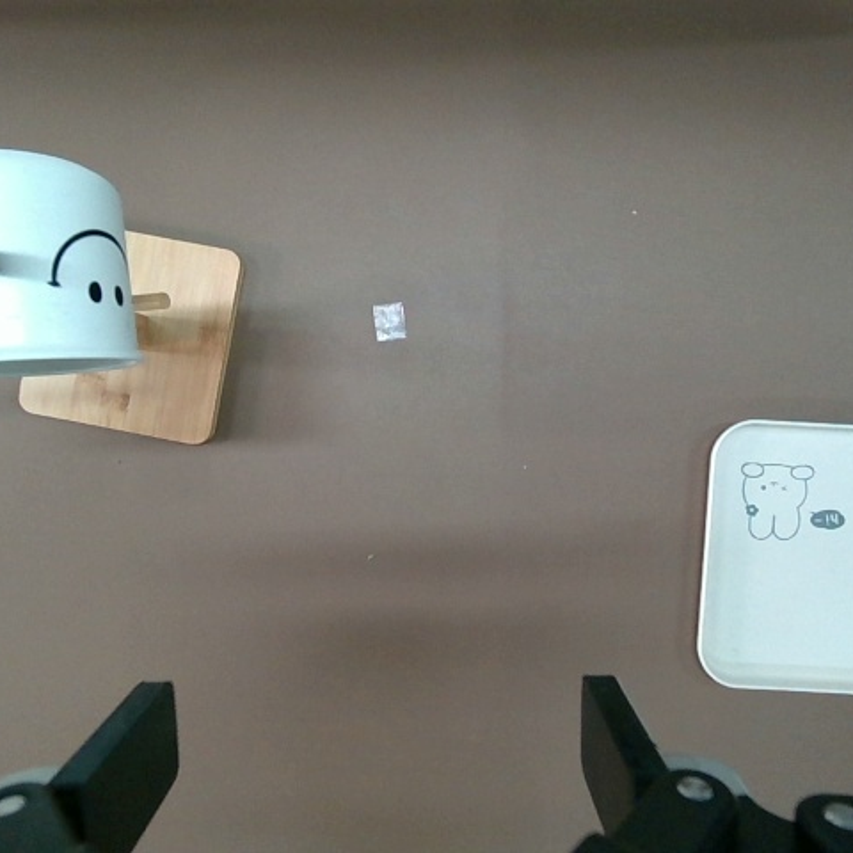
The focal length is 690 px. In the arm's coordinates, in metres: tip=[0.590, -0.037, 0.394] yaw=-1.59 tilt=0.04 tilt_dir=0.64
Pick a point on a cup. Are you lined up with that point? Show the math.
Cup: at (23, 294)
Going straight down, the gripper lands at: (428, 484)
Error right in the image ≈ -0.155 m
Error up in the image ≈ 0.116 m
Image right, in the arm's axes = (cos(yaw), sin(yaw)) = (cos(-1.59), sin(-1.59)) = (-0.019, -1.000)
Image up, in the arm's axes = (-sin(yaw), cos(yaw)) = (1.000, -0.019)
Move = error right × image right + error up × image up = -0.155 × (-0.019, -1.000) + 0.116 × (1.000, -0.019) = (0.119, 0.153) m
Target = tip + move = (0.590, -0.037) + (0.119, 0.153) = (0.709, 0.116) m
Distance to move = √(0.119² + 0.153²) = 0.194 m
Lined up (within 0.02 m)? 0.194 ≥ 0.02, so no
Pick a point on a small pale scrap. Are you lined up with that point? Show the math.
Small pale scrap: at (388, 315)
Going straight down, the gripper lands at: (428, 484)
Error right in the image ≈ -0.030 m
Error up in the image ≈ 0.138 m
Image right, in the arm's axes = (cos(yaw), sin(yaw)) = (cos(-1.59), sin(-1.59)) = (-0.019, -1.000)
Image up, in the arm's axes = (-sin(yaw), cos(yaw)) = (1.000, -0.019)
Move = error right × image right + error up × image up = -0.030 × (-0.019, -1.000) + 0.138 × (1.000, -0.019) = (0.139, 0.027) m
Target = tip + move = (0.590, -0.037) + (0.139, 0.027) = (0.729, -0.010) m
Distance to move = √(0.139² + 0.027²) = 0.142 m
Lined up (within 0.02 m)? 0.142 ≥ 0.02, so no
